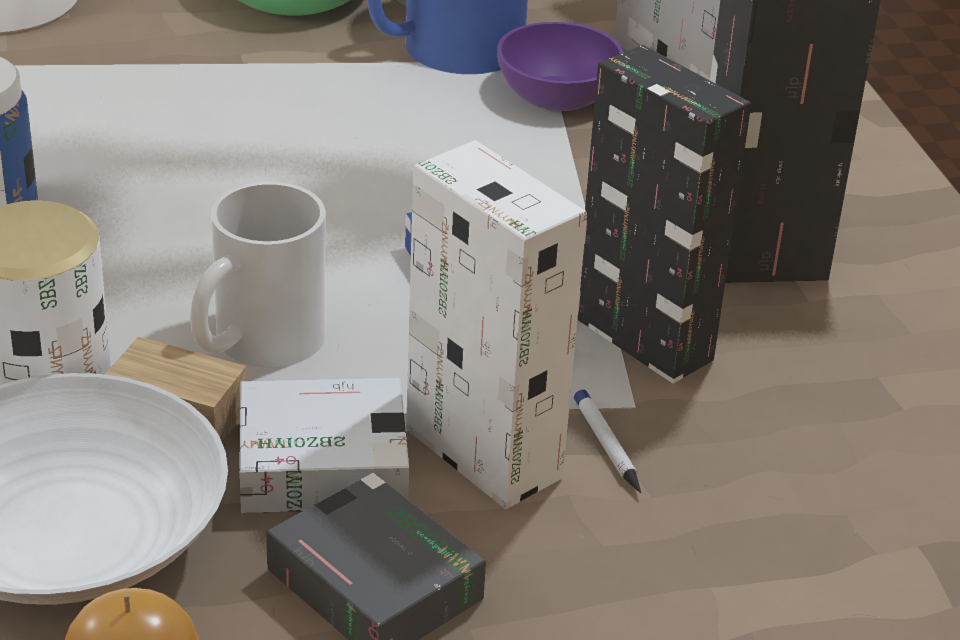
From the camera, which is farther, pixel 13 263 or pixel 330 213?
pixel 330 213

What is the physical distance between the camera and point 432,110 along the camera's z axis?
1390 millimetres

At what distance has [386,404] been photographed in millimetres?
1071

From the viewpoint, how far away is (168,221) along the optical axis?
4.134 feet

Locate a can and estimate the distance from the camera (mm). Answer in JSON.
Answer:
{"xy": [50, 292], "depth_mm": 1031}

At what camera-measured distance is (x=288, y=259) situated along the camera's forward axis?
3.604ft

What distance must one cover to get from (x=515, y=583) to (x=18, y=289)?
30.5 cm

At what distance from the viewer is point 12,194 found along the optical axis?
4.001ft

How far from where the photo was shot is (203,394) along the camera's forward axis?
1068 mm

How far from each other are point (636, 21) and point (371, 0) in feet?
0.664

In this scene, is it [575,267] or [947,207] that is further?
[947,207]

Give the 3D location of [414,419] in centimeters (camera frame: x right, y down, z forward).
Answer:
(-3.7, 5.6, 108.8)

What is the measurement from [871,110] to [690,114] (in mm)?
414

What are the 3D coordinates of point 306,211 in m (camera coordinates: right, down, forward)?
(-0.102, -0.064, 1.141)

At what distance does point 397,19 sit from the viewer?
1.500m

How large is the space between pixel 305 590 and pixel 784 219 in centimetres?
41.1

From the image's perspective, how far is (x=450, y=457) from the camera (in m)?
1.073

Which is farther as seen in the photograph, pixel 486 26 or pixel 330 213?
pixel 486 26
